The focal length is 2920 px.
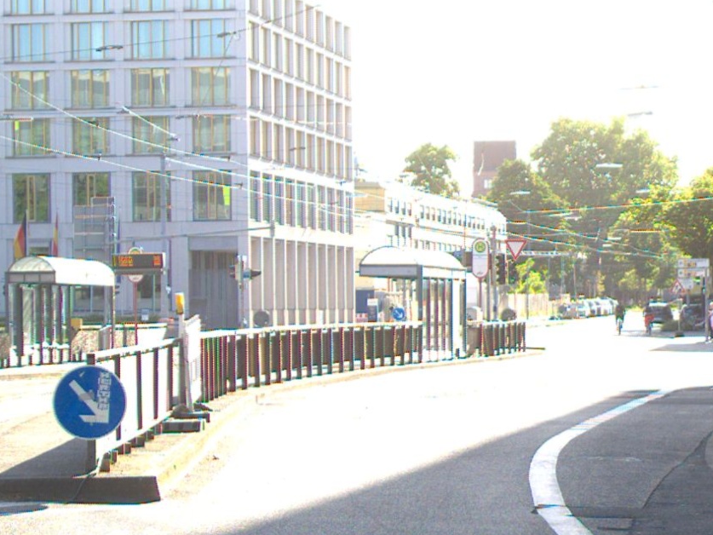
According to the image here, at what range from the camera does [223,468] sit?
27.2 meters

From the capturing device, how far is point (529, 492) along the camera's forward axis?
25107 mm

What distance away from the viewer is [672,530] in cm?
2125

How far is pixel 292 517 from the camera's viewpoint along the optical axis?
21382 mm

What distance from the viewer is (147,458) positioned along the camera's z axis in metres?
25.3
